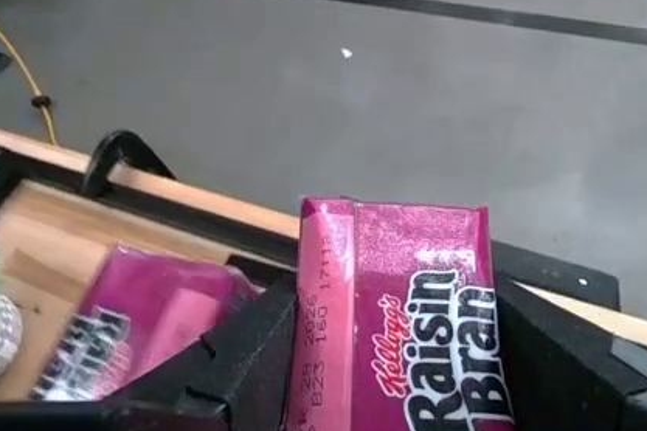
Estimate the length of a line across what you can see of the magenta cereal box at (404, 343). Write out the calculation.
Actual size ≈ 3.6 cm
Edges: (295, 343), (498, 343)
Size in the image = 498 - 295 = 203 px
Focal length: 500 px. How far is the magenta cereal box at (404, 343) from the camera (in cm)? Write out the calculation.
Distance = focal length * actual size / size in the image = 500 * 3.6 / 203 = 8.9 cm
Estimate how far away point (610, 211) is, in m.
1.280
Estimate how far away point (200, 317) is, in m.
0.129
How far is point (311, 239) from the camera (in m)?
0.096
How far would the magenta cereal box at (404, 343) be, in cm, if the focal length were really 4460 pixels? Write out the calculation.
Distance = focal length * actual size / size in the image = 4460 * 3.6 / 203 = 79.1 cm
